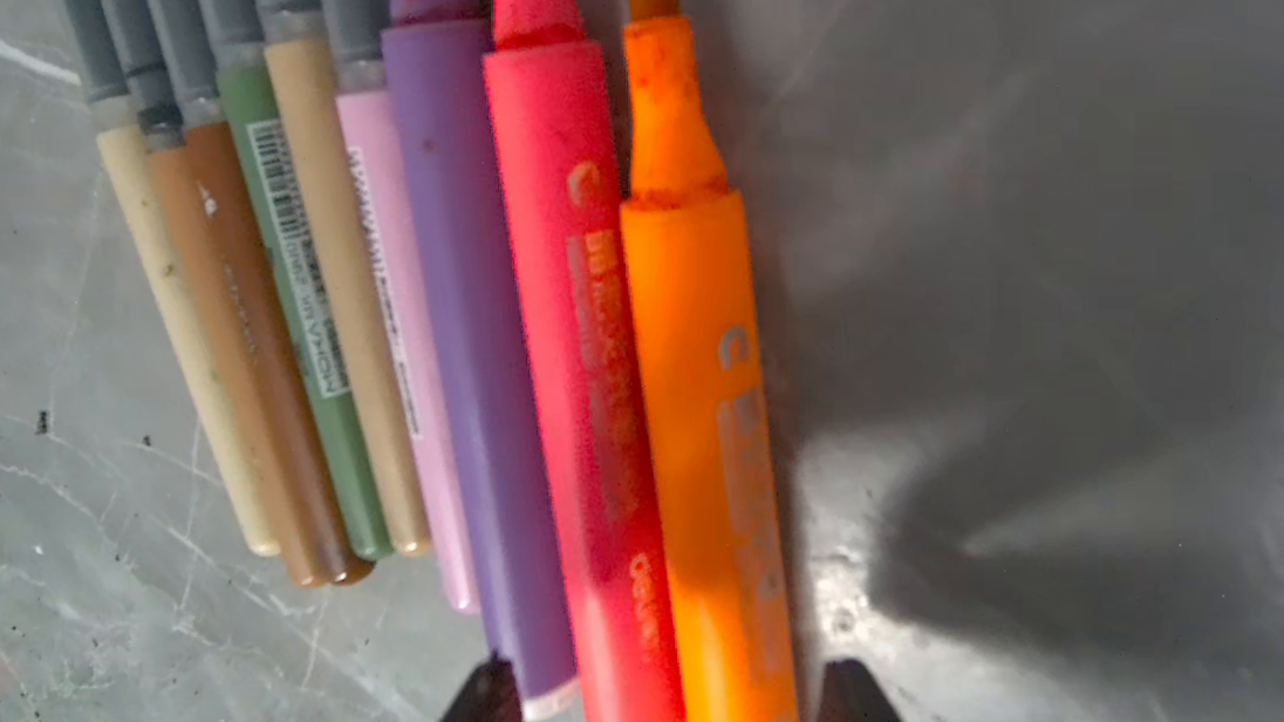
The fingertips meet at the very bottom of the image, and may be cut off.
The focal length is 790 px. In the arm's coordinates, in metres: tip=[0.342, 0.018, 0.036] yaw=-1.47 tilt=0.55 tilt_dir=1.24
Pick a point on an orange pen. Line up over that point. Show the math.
Orange pen: pixel (714, 449)
Spot straight below the gripper: (691, 643)
Gap right in the image ≈ 0.003 m
Gap up in the image ≈ 0.026 m
Image right, in the arm's axes = (cos(yaw), sin(yaw)) = (cos(-1.47), sin(-1.47)) = (0.101, -0.995)
Image up, in the arm's axes = (-sin(yaw), cos(yaw)) = (0.995, 0.101)
Move = gap right × image right + gap up × image up = 0.003 × (0.101, -0.995) + 0.026 × (0.995, 0.101) = (0.026, 0.000) m
Target = tip + move = (0.342, 0.018) + (0.026, 0.000) = (0.368, 0.018) m
Distance to move = √(0.026² + 0.000²) = 0.026 m
Lined up before the move (within 0.02 m)? 0.026 ≥ 0.02, so no
